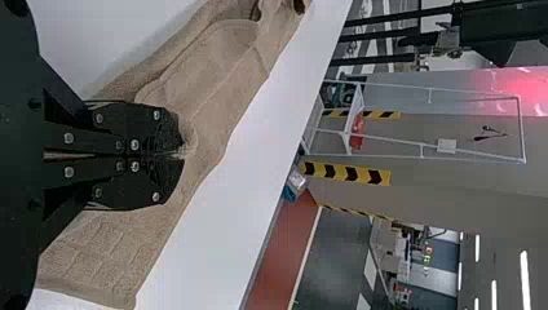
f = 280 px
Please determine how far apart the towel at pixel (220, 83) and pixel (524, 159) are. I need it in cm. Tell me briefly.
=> Around 203 cm, point to point.
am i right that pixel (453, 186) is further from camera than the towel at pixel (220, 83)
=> yep
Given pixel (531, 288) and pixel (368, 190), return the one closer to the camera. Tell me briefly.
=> Pixel (368, 190) is nearer the lens.
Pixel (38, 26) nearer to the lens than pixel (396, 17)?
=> yep
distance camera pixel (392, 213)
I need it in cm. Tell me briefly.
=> The depth is 265 cm.
